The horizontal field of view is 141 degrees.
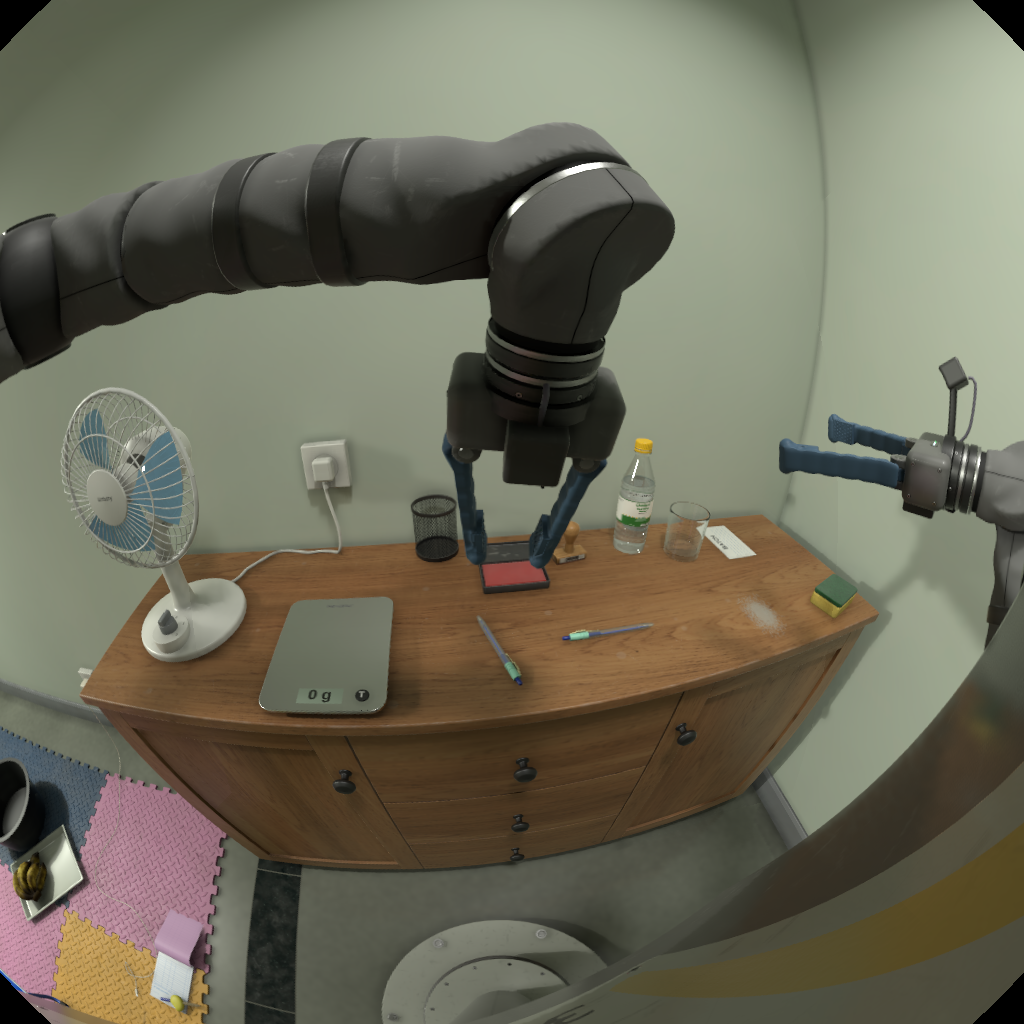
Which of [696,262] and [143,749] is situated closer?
[143,749]

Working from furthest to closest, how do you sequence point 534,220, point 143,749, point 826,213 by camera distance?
point 826,213 > point 143,749 > point 534,220

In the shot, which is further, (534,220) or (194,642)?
(194,642)

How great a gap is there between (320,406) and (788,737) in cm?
125.3

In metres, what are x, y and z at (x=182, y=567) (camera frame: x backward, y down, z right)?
(-0.668, 0.115, -0.685)

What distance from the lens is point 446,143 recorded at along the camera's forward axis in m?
0.117

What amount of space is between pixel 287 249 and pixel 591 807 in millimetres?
915

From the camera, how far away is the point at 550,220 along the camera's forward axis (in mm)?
123

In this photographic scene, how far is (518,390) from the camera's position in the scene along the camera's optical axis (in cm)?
20.0

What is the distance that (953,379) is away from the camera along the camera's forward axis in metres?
0.199

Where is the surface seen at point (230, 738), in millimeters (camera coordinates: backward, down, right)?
(-424, 315, -392)

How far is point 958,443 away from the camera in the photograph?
0.684 ft

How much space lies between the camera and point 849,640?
592 millimetres

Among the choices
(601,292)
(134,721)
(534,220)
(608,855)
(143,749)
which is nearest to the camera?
(534,220)

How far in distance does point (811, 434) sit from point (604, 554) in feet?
2.077

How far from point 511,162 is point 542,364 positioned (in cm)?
9.4

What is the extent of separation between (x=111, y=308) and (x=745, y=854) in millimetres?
1547

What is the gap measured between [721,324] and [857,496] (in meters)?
0.490

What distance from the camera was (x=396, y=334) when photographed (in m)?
0.631

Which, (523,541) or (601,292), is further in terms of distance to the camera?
(523,541)

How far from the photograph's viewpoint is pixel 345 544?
0.790 m

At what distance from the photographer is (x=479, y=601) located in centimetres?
64.0

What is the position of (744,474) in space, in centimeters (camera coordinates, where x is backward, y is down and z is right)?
(-88.2, -8.9, 55.5)
